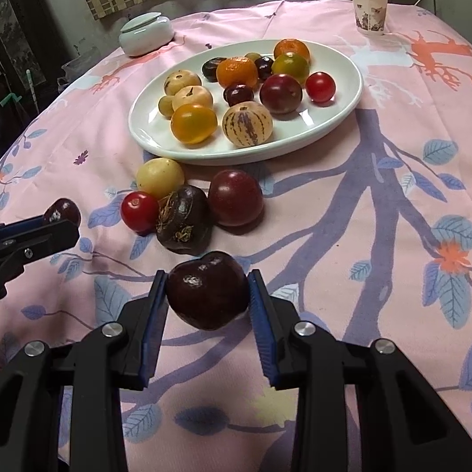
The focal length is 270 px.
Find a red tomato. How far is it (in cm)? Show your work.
Location: (138, 208)
Edges: (139, 191), (139, 233)
Size in the image = 233 - 191 = 42 px
Actual size: about 3.1 cm
Distance from the camera = focal length * actual size / size in the image = 270 * 3.1 / 42 = 19.9 cm
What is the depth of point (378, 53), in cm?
29.2
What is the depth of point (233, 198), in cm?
16.9
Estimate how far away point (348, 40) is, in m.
0.34
